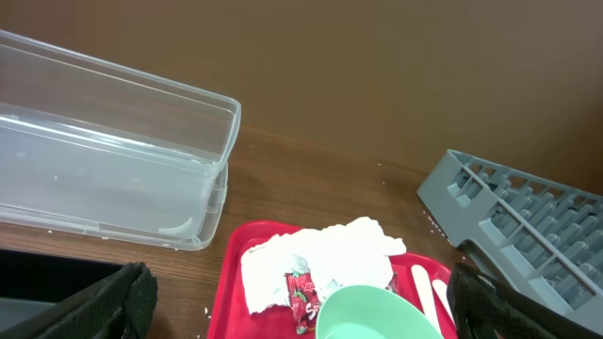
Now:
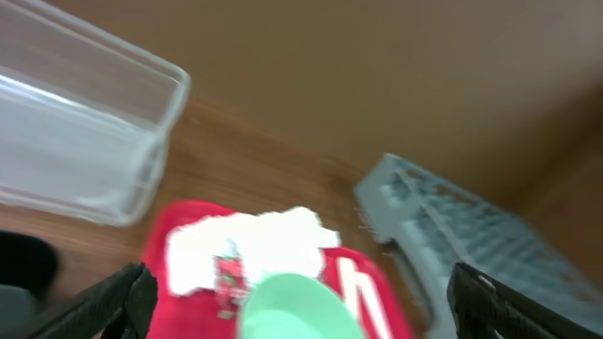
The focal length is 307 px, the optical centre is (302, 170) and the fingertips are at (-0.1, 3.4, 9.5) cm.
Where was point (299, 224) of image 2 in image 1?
[364, 234]
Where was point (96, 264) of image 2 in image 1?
[182, 287]
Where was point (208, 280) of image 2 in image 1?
[283, 297]
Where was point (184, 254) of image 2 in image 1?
[256, 273]
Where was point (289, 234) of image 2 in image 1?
[355, 246]
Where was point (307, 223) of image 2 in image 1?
[372, 233]
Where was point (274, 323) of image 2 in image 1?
[350, 336]
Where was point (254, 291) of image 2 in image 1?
[323, 305]
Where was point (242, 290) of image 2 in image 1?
[314, 305]
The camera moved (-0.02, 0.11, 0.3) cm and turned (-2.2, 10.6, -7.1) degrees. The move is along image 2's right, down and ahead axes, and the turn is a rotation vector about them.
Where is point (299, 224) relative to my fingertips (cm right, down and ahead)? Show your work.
Same point in image 1: (364, 234)
Lens distortion: small
With the camera's turn undone = (364, 234) rotated by (2.2, -10.6, 7.1) degrees = (299, 224)
Shift in x = 299 - 299 = 0 px, too small to triangulate
Depth ~ 32.4 cm
Right of the camera = (x - centre x) * depth / focal length = (299 - 302) * 32.4 / 307 = -0.3 cm
Down from the camera = (y - centre y) * depth / focal length = (224 - 170) * 32.4 / 307 = 5.7 cm
From the fingertips = (right, down, depth) - fingertips = (-0.3, 5.7, 32.4) - (-0.1, 3.4, 9.5) = (-0.2, 2.3, 22.9) cm
Between the fingers? no
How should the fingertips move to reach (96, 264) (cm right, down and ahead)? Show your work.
Same point in image 1: (182, 287)
Lens distortion: small
With the camera's turn undone = (182, 287) rotated by (2.2, -10.6, 7.1) degrees = (98, 264)
Shift in x = 98 - 96 = 2 px, too small to triangulate
Depth ~ 24.5 cm
Right of the camera ~ -16.6 cm
Down from the camera ~ 7.6 cm
From the fingertips = (right, down, depth) - fingertips = (-16.6, 7.6, 24.5) - (-0.1, 3.4, 9.5) = (-16.5, 4.2, 15.0) cm
Between the fingers? no
